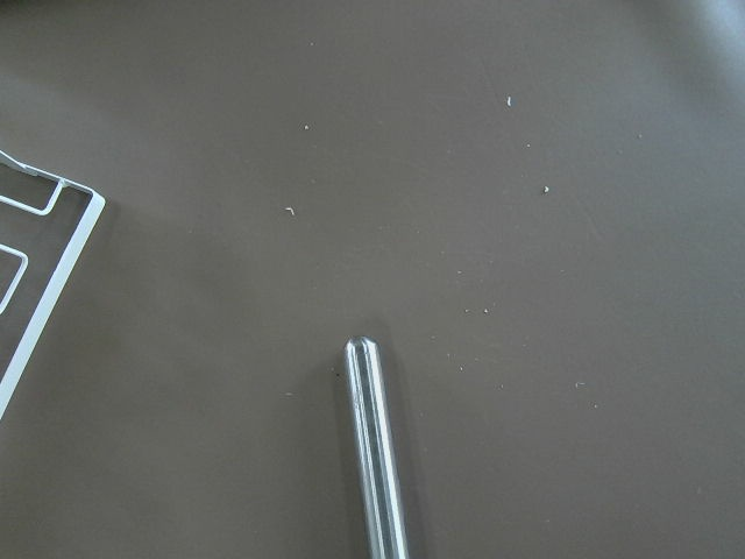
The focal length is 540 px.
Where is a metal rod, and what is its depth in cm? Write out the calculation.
Pixel: (378, 478)
Endpoints: (358, 451), (392, 446)
Size in pixels = √((392 - 358)² + (451 - 446)²) = 34 px
Physical size ≈ 2.1 cm
Depth = focal length · physical size / size in pixels = 540 · 2.1 / 34 = 33.4 cm
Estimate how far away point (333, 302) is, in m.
0.359
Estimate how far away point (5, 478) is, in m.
0.334
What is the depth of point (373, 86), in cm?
39.4
